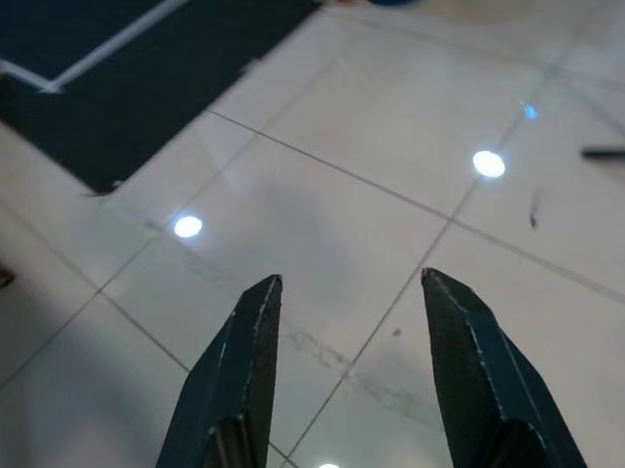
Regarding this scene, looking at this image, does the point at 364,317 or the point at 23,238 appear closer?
the point at 364,317

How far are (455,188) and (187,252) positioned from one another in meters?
0.59

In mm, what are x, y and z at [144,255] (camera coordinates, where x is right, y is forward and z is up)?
(-371, 934, -47)

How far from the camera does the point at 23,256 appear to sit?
98.6cm

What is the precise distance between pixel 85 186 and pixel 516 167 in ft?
3.41

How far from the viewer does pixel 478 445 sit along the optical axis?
0.07 m

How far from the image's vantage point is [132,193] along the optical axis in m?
1.04

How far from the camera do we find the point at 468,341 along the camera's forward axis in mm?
80

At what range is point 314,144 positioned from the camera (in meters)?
1.04

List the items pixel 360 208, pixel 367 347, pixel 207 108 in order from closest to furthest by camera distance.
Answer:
pixel 367 347 < pixel 360 208 < pixel 207 108

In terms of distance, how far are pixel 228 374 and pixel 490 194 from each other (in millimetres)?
905

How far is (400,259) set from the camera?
83.4 centimetres

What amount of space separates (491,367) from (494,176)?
0.92m

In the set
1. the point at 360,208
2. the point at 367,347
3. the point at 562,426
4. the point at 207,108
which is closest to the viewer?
the point at 562,426

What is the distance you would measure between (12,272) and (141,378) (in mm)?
436

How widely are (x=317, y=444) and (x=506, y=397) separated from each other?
2.247 feet

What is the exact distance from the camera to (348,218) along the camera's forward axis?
0.90 m

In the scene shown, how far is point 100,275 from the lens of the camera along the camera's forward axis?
0.92m

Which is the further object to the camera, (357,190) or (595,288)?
(357,190)

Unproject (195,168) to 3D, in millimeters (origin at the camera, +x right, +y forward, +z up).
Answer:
(-291, 1059, 163)

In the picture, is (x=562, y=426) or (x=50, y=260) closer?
(x=562, y=426)

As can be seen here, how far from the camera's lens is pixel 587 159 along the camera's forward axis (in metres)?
0.89

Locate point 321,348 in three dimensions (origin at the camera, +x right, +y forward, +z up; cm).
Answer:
(1.7, 76.1, -20.6)
